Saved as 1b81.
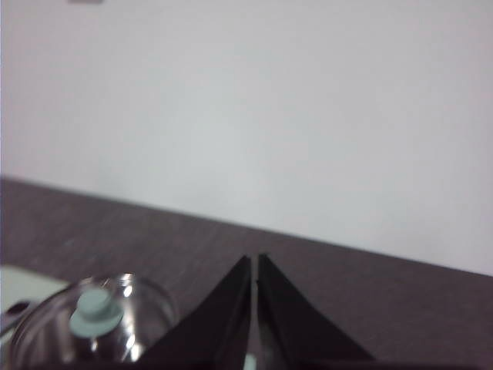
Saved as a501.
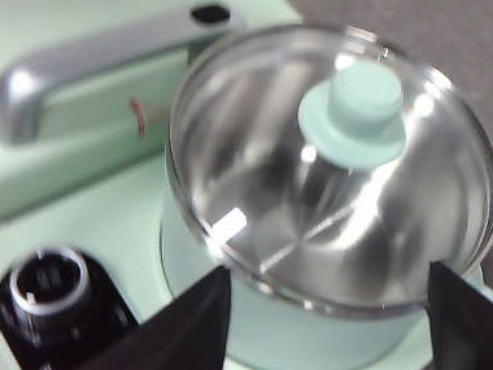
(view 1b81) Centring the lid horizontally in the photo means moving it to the right.
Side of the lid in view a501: right.
